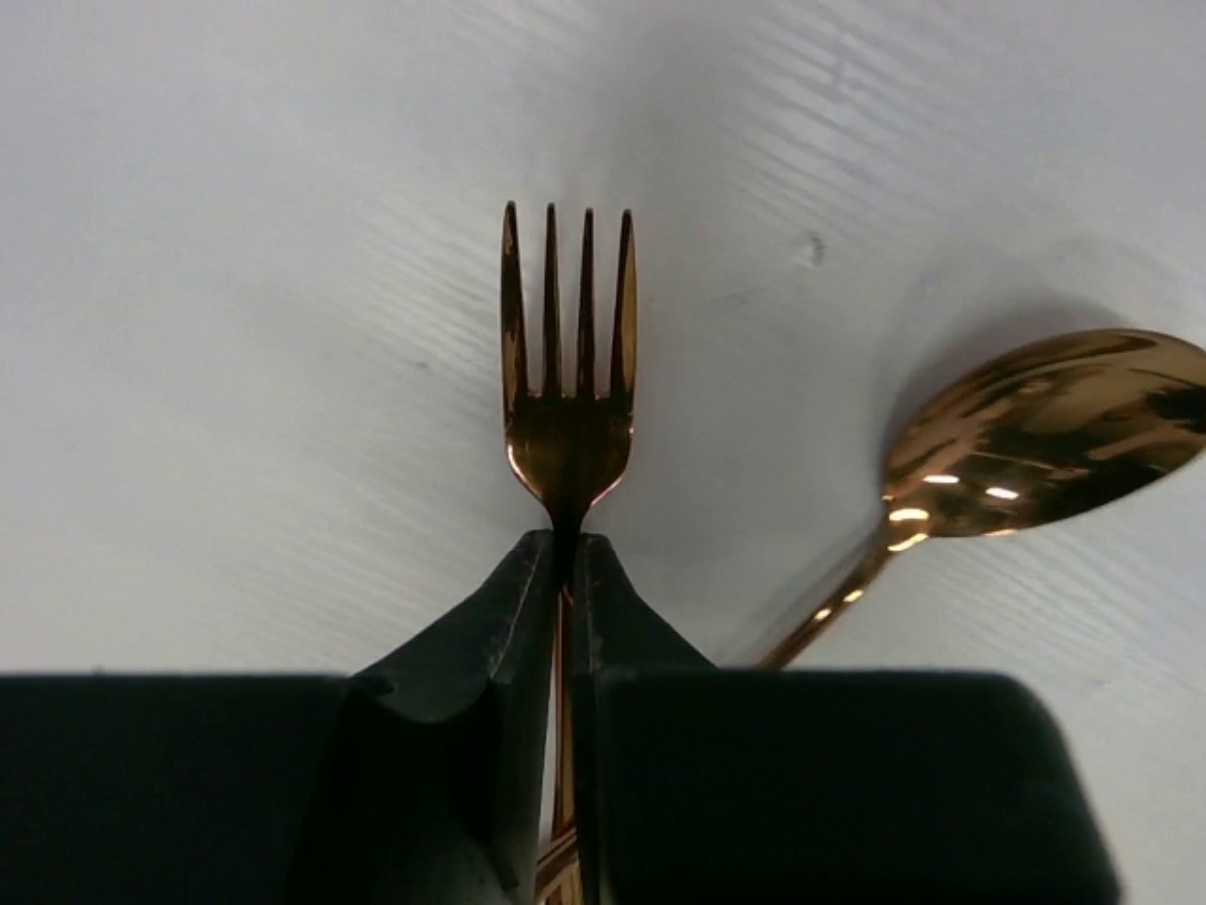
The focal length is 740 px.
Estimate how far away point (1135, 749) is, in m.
0.167
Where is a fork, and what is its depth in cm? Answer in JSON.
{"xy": [568, 442], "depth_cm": 12.7}
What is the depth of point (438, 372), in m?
0.142
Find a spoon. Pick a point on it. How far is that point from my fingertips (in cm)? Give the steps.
Where the fingertips would meet: at (568, 548), depth ≈ 14.9 cm
Spoon: at (1069, 423), depth ≈ 10.8 cm
Forward = object depth − fingertip depth = 10.8 − 14.9 = -4.1 cm
Right of the fingertips ≈ 7.6 cm
Down from the fingertips ≈ -2.3 cm
Distance = √(forward² + right² + down²) = √((-4.1)² + 7.6² + (-2.3)²) = 8.9 cm
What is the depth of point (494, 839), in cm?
6.4
